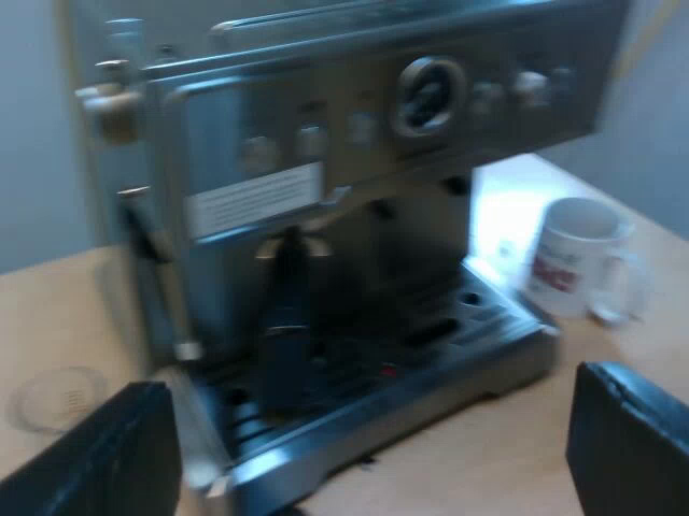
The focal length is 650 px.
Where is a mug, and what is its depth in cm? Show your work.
Pixel: (579, 252)
Endpoints: (580, 316), (608, 207)
Span in the image = √((608 - 580)² + (316 - 207)²) = 113 px
Actual span ≈ 11.0 cm
Distance from the camera = focal length × actual span / span in the image = 650 × 11.0 / 113 = 63.3 cm
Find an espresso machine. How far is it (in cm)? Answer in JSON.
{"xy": [287, 149], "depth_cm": 33.2}
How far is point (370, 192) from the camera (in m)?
0.378
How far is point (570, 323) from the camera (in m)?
0.642
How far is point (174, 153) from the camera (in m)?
0.301
